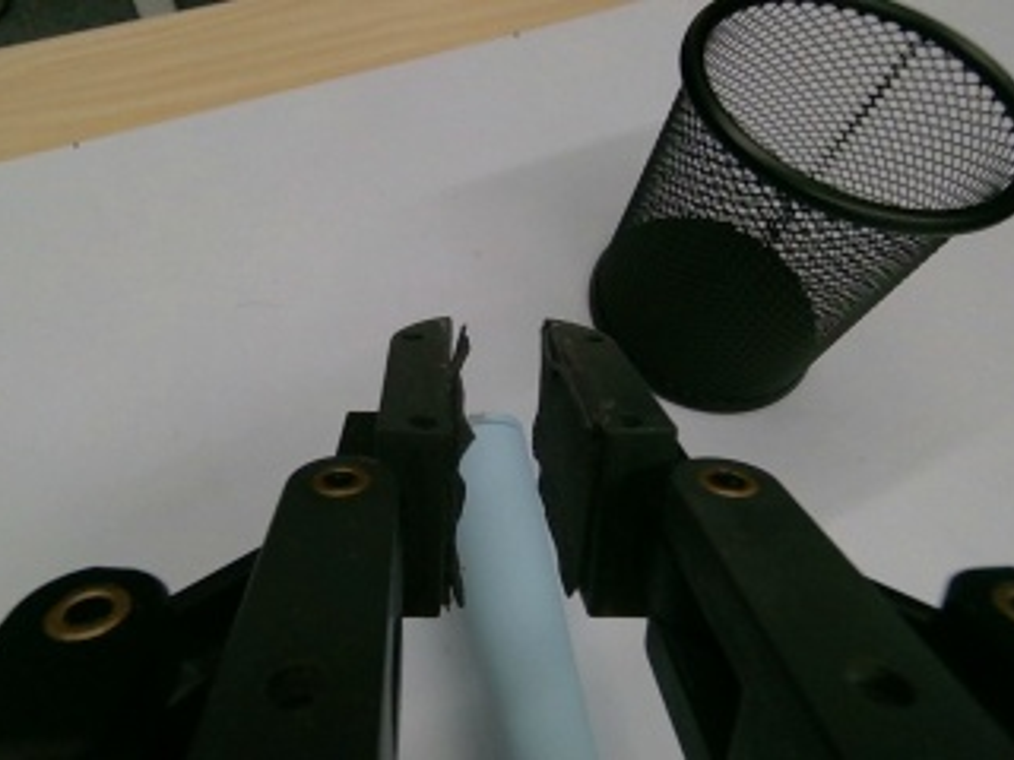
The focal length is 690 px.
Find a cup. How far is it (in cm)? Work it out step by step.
Location: (796, 239)
Edges: (682, 50), (880, 298)
Apparent size = sqrt((880 - 682)^2 + (298 - 50)^2) = 317 px
Physical size ≈ 8.2 cm
Distance = focal length * physical size / apparent size = 690 * 8.2 / 317 = 17.8 cm
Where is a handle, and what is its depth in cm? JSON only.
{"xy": [518, 631], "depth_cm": 17.0}
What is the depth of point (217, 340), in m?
0.23
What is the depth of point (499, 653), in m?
0.17
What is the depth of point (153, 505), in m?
0.20
